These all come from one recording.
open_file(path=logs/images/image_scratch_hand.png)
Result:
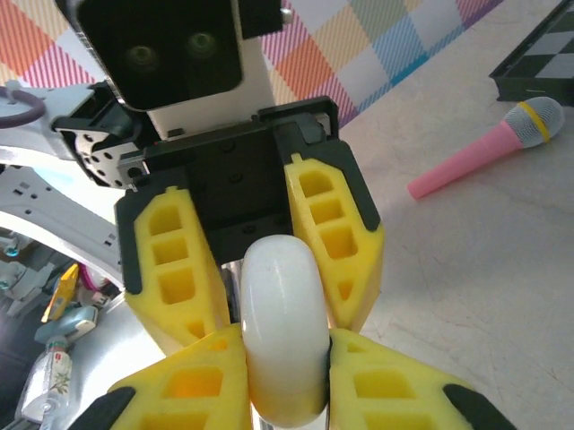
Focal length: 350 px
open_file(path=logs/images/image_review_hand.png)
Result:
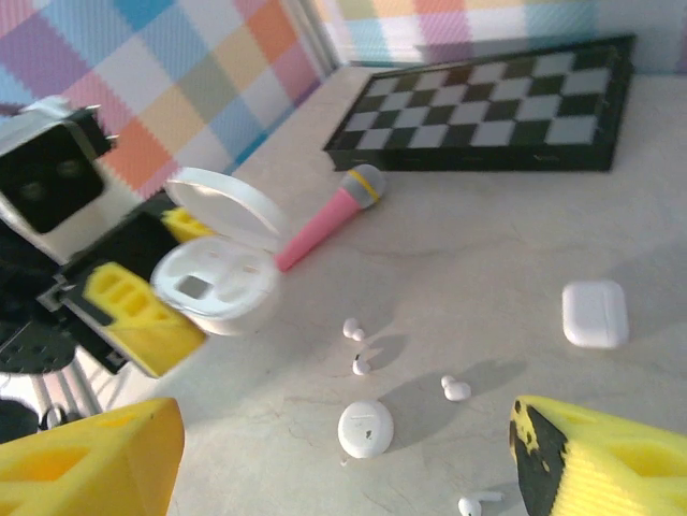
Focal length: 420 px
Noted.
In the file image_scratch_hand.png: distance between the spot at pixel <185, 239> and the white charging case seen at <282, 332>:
5.4 centimetres
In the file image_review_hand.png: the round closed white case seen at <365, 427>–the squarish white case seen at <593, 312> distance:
20.6 centimetres
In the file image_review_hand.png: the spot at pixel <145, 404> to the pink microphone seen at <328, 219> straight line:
45.6 centimetres
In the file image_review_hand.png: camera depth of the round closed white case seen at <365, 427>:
35.6 centimetres
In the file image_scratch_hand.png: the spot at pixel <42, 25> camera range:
56.0 centimetres
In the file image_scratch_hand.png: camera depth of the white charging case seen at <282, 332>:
7.3 centimetres
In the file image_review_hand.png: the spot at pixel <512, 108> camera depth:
48.9 centimetres
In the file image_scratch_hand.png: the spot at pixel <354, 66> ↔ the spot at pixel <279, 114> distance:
61.9 centimetres
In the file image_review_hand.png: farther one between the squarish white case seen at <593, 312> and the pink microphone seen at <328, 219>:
the pink microphone
